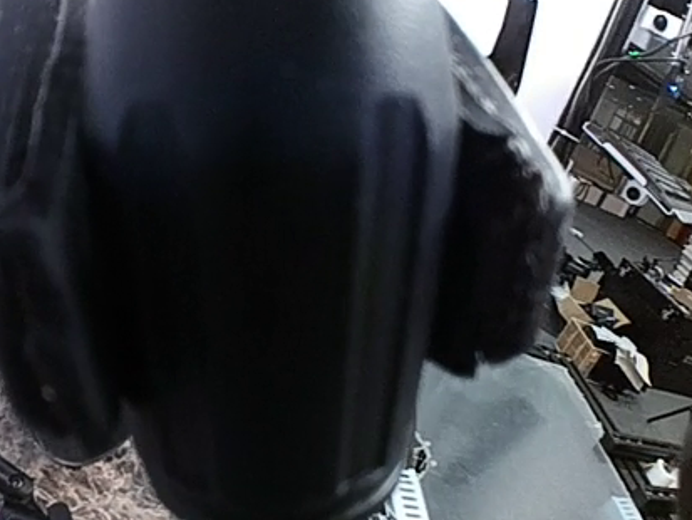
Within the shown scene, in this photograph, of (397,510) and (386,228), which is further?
(397,510)

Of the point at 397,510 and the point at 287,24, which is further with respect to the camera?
the point at 397,510

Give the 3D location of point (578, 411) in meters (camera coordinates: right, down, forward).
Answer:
(0.384, 0.241, 0.867)

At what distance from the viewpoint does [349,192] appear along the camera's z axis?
36mm

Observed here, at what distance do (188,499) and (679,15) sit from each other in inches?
34.52

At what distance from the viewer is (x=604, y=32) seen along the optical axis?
0.72 metres

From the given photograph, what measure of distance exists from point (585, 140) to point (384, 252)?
830 mm

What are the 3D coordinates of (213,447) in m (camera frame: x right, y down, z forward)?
(-0.011, 0.015, 0.044)

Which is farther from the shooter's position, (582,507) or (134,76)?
(582,507)

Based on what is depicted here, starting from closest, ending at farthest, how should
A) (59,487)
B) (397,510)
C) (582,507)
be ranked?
(59,487)
(397,510)
(582,507)

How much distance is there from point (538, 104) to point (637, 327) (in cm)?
309.1

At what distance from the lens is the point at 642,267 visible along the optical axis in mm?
3634

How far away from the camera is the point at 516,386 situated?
33.42 inches

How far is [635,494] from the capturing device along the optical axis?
2.349 ft

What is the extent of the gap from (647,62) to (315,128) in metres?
0.83

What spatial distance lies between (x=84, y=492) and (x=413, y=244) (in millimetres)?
446

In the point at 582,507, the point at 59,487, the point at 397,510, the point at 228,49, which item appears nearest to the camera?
the point at 228,49

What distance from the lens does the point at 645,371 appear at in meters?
3.07

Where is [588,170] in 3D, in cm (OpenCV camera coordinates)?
(36.5, -13.2, 80.3)

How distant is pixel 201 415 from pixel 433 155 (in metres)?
0.03

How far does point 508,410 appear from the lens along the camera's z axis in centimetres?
78.2

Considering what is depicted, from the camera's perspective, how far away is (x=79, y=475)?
402mm

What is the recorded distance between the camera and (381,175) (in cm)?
3.6
